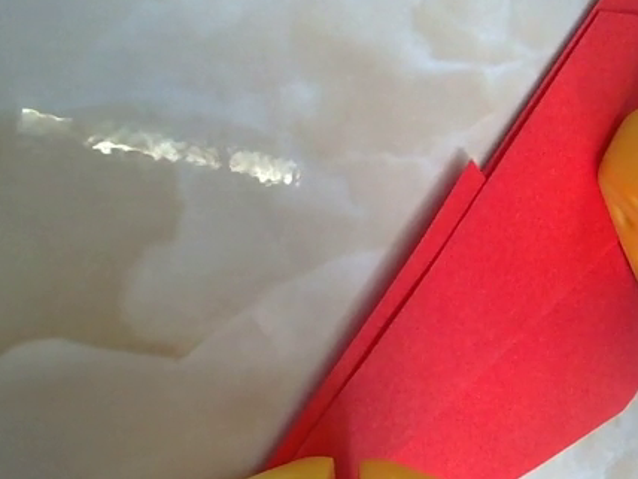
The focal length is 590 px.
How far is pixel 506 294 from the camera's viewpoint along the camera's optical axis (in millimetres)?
109

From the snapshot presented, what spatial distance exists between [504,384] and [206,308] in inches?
2.80

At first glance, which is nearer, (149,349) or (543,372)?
(149,349)

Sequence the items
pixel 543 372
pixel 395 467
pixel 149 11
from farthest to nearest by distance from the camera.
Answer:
pixel 543 372, pixel 395 467, pixel 149 11

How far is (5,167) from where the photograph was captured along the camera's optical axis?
0.058 metres

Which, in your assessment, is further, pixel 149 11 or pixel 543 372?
pixel 543 372

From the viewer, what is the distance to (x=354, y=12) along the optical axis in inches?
2.99

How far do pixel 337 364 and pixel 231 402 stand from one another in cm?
1.8

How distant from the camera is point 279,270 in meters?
0.079

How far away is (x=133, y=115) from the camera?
2.49 inches

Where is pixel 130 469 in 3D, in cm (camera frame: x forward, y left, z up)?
(7.3, 2.4, -2.9)

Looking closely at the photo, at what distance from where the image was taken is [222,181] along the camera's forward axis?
71mm

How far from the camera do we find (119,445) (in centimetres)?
7.1

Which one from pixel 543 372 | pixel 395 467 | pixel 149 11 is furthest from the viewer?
pixel 543 372

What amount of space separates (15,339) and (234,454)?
3.5 cm

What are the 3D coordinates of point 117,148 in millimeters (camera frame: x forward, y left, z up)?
(63, 21, 10)

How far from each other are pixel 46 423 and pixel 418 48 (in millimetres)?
68

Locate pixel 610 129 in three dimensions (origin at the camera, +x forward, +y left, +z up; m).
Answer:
(0.116, -0.058, 0.022)

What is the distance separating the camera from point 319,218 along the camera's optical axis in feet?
0.264

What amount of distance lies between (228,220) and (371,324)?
31mm

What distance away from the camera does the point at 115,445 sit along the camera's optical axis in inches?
2.79

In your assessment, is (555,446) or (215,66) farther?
(555,446)
